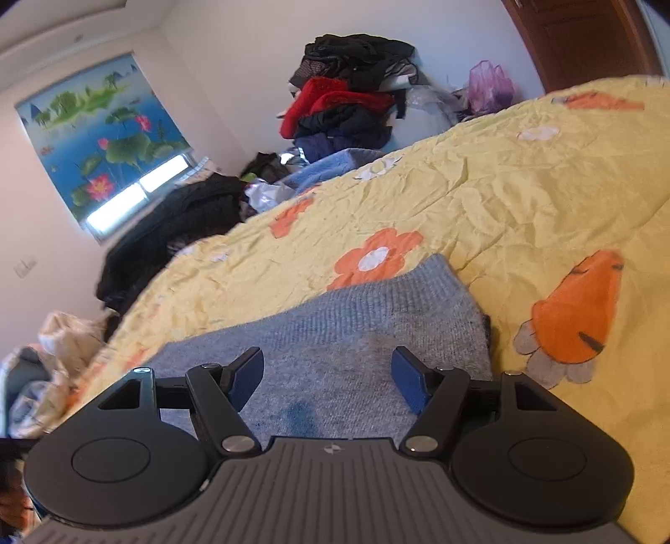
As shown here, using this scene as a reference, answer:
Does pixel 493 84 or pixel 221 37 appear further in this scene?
pixel 221 37

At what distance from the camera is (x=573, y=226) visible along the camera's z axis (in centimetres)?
16.7

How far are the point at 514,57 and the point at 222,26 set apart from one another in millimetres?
2395

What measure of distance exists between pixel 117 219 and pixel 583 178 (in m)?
2.56

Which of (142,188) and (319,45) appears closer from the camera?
(319,45)

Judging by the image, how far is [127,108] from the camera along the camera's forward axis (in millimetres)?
1967

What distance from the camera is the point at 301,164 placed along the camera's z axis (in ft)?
5.60

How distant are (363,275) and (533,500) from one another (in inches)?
9.83

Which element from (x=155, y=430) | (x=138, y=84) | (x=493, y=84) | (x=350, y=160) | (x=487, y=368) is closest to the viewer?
(x=155, y=430)

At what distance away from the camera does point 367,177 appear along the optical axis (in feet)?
1.80

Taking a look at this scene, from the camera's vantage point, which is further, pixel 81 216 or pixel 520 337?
pixel 81 216

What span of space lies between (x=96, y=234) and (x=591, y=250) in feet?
8.30

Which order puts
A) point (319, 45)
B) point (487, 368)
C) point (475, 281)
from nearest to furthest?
1. point (487, 368)
2. point (475, 281)
3. point (319, 45)

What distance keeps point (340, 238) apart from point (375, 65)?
5.676 feet

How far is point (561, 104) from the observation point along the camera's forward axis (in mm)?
344

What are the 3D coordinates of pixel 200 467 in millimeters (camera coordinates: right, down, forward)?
(-25, 36, 48)

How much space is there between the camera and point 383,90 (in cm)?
156.0

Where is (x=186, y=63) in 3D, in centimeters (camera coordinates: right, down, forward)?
(-148.7, -221.5, 236.0)

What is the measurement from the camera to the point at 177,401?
0.08m

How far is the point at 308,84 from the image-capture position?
4.839 ft

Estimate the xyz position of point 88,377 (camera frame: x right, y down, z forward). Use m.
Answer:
(-0.663, 0.266, 0.626)

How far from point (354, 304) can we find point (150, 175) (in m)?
2.60

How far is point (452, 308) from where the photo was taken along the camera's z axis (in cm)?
15.9
